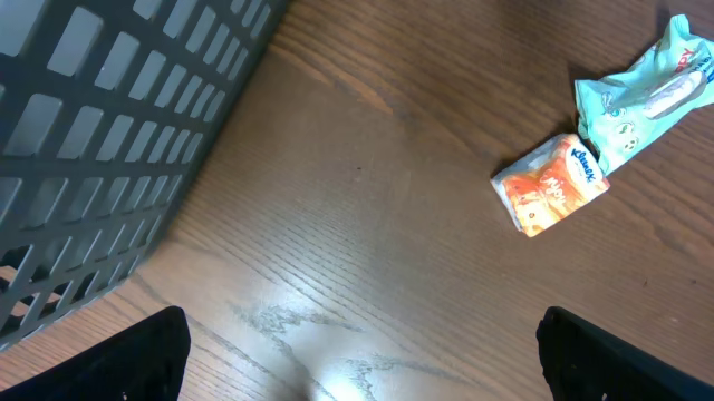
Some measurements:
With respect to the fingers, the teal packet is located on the right.
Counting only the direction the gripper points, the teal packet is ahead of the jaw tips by 200 millimetres.
